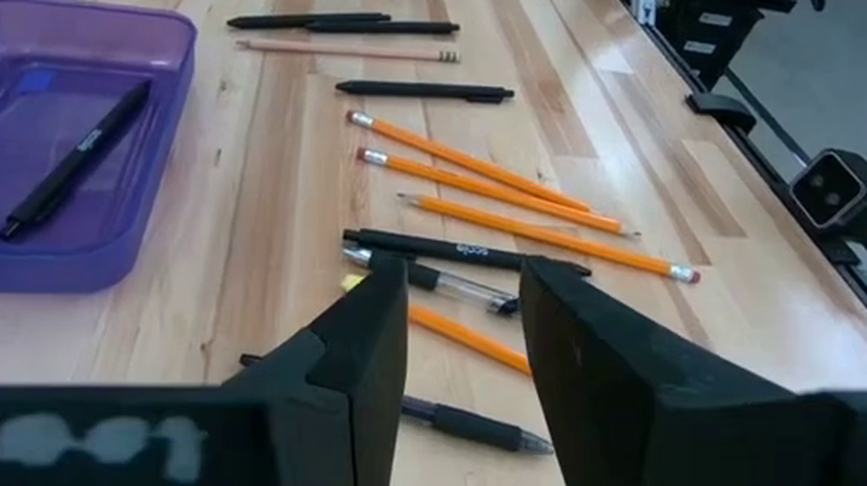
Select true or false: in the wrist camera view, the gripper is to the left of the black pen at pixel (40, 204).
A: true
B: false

B

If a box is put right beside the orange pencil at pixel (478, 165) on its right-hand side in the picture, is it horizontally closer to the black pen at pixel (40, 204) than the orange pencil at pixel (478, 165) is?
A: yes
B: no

B

